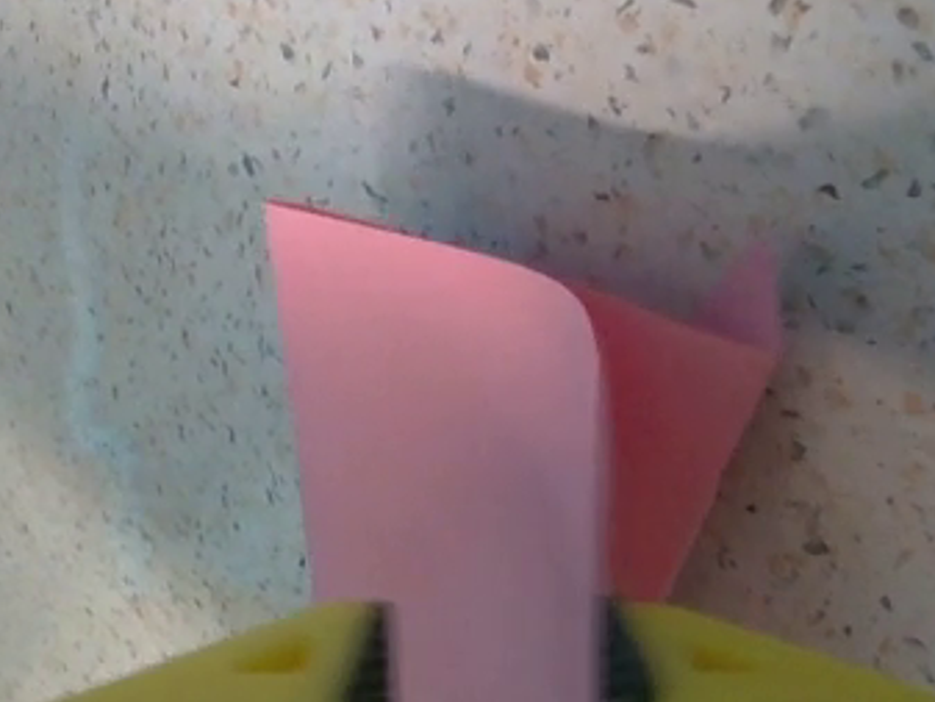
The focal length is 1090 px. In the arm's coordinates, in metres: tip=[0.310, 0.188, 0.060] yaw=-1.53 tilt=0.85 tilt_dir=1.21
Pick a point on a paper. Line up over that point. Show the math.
Paper: pixel (436, 412)
Going straight down, the gripper lands at: (813, 495)
Gap right in the picture ~ -0.058 m
Gap up in the picture ~ 0.000 m
Picture right, in the arm's axes = (cos(yaw), sin(yaw)) = (cos(-1.53), sin(-1.53)) = (0.041, -0.999)
Picture up, in the arm's axes = (-sin(yaw), cos(yaw)) = (0.999, 0.041)
Move = gap right * picture right + gap up * picture up = -0.058 * (0.041, -0.999) + 0.000 * (0.999, 0.041) = (-0.002, 0.058) m
Goal = tip + move = (0.310, 0.188) + (-0.002, 0.058) = (0.308, 0.246) m
Distance to move = sqrt((-0.002)**2 + 0.058**2) = 0.058 m
Already lined up (within 0.02 m)? 0.058 >= 0.02, so no
